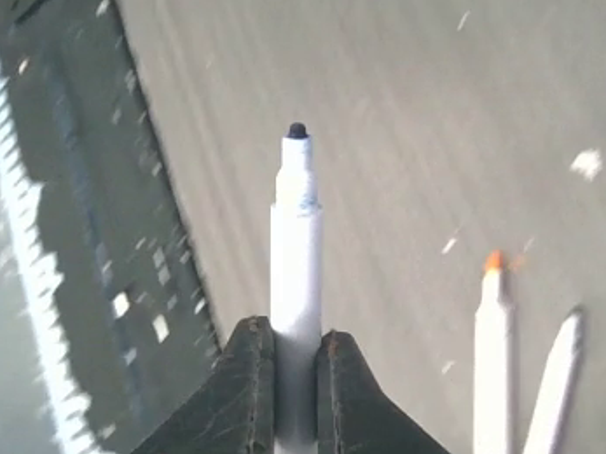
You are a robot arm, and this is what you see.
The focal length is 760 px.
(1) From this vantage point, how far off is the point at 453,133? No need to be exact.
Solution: Around 318 mm
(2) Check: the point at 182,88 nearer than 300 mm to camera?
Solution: No
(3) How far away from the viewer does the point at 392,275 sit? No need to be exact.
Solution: Around 326 mm
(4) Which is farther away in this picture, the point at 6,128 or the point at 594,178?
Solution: The point at 6,128
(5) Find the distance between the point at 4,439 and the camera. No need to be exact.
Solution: Around 461 mm
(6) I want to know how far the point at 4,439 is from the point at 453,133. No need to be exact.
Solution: Around 332 mm
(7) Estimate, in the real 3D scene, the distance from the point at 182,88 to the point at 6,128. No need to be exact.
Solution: Around 153 mm
